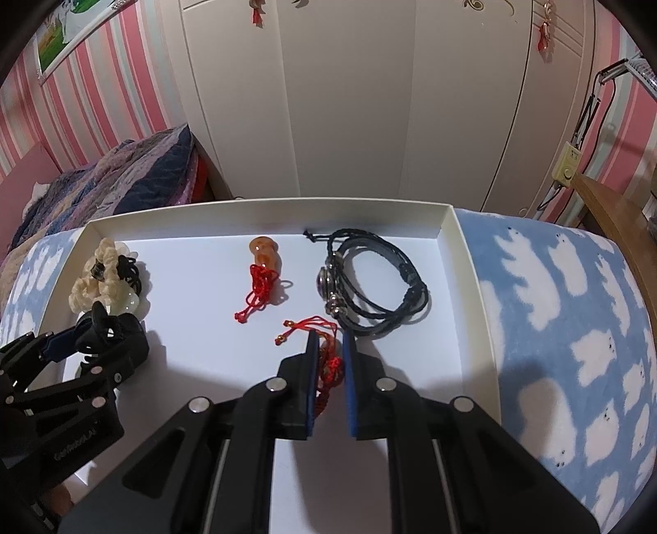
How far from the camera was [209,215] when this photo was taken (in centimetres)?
16.9

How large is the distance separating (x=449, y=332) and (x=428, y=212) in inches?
3.11

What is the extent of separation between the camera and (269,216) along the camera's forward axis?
16.9 centimetres

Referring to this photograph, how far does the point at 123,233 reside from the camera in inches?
7.15

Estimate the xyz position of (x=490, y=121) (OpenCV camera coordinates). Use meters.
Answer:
(0.574, -0.527, 0.646)

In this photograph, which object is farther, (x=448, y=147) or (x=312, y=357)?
(x=448, y=147)

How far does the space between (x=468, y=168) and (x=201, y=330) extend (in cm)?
102.7

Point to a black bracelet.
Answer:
(377,279)

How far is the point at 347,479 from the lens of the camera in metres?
0.09

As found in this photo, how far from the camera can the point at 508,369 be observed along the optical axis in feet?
0.39

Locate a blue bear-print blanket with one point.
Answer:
(575, 329)

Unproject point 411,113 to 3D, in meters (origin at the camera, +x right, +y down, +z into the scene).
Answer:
(0.277, -0.522, 0.696)

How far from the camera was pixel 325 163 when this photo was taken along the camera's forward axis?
885 mm

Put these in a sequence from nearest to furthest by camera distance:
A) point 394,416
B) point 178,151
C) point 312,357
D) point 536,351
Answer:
point 394,416, point 312,357, point 536,351, point 178,151

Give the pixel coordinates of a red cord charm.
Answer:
(324, 349)

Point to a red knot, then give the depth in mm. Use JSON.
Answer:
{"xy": [262, 267], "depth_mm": 152}

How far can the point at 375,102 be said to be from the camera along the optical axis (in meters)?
0.68

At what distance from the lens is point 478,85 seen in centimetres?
55.4

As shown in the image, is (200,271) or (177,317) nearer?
(177,317)

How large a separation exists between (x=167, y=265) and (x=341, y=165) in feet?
2.73

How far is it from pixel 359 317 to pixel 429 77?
82.4 centimetres
